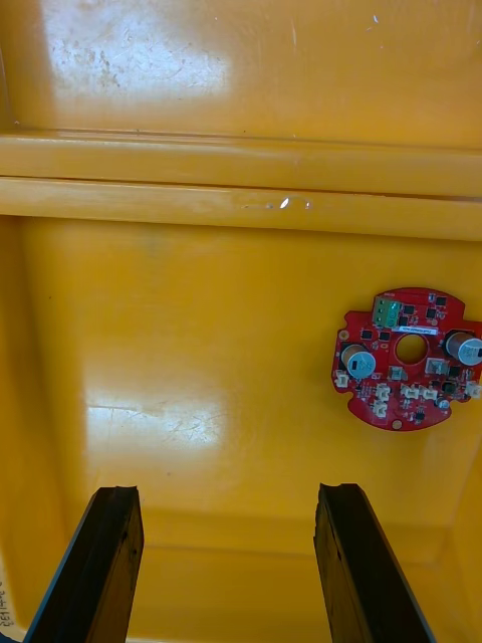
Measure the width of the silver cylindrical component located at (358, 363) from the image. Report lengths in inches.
About 0.8 inches.

